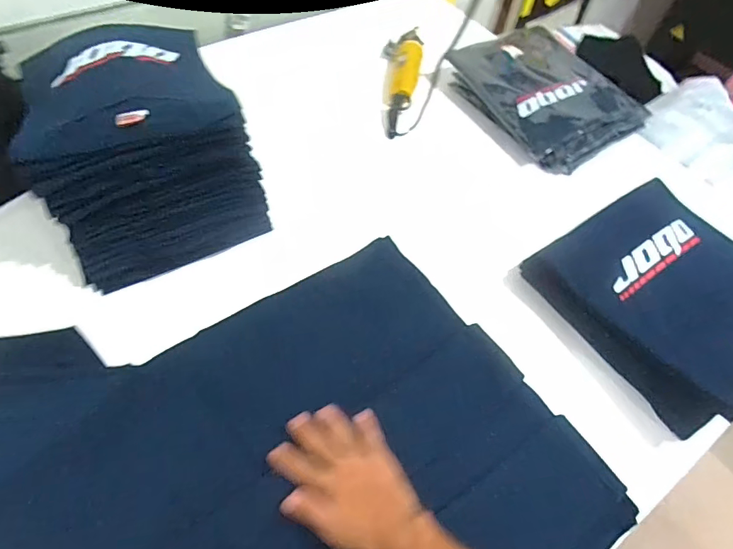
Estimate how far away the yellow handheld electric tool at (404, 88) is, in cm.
101.6
